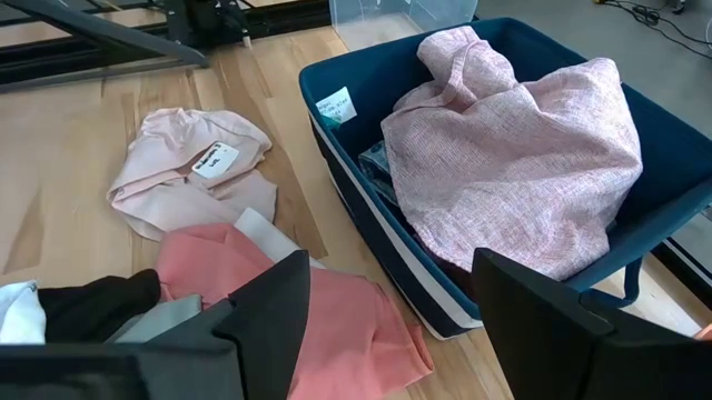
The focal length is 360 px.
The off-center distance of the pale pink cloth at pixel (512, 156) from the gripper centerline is 11 cm right.
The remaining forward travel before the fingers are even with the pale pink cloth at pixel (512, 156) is 20 cm.
